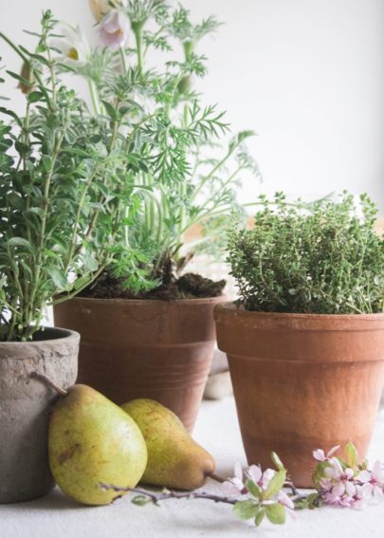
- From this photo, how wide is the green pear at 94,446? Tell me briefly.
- The estimated width of the green pear at 94,446 is 67mm.
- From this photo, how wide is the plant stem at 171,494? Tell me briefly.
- The estimated width of the plant stem at 171,494 is 5mm.
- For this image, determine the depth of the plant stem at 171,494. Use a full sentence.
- The range from the camera to the plant stem at 171,494 is 819mm.
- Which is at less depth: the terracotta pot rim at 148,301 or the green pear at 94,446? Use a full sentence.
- Between the terracotta pot rim at 148,301 and the green pear at 94,446, the one more in the foreground is the green pear.
